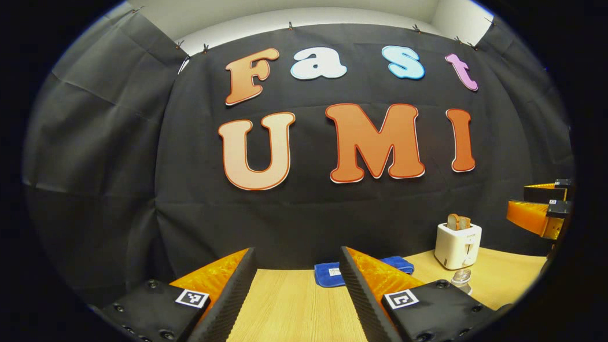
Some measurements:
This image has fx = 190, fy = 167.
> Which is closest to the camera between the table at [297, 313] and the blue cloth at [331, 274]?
The table sits closer.
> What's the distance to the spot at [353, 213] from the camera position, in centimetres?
It's roughly 62.1 cm from the lens.
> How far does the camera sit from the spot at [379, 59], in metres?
Close to 0.641 m.
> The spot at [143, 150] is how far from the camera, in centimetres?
It's 53.2 cm away.
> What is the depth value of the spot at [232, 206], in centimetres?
The spot at [232, 206] sits about 64.6 cm away.
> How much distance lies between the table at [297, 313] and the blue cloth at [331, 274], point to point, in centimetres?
Around 23.1 cm.
